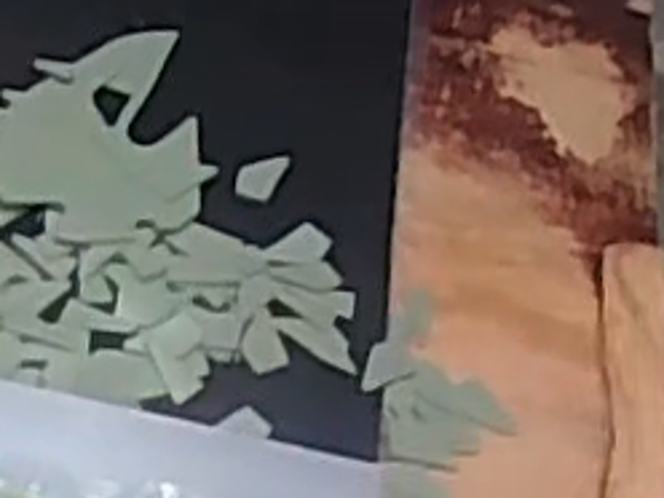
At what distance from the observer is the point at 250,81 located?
0.67 metres

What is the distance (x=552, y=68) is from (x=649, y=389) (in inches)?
7.51

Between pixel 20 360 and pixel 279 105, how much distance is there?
17.0cm

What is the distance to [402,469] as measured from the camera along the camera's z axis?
0.57 m

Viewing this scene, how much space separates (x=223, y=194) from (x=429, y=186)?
0.305 feet

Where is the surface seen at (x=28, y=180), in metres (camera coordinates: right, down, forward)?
(-0.115, -0.026, 0.604)

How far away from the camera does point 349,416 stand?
1.892 feet

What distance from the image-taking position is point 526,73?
2.392 feet

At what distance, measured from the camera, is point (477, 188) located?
0.67 m

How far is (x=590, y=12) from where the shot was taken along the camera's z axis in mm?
770

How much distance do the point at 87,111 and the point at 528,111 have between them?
0.658 ft

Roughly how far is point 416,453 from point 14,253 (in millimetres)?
164

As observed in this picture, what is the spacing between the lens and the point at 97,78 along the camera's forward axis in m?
0.66

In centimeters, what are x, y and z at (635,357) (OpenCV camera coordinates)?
(11.7, 4.2, 61.6)

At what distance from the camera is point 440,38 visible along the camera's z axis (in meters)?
0.73

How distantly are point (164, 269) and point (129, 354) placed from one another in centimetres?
4.2

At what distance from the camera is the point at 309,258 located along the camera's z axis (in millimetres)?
617

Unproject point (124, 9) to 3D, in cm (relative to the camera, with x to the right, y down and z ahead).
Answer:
(-9.0, -10.4, 68.1)
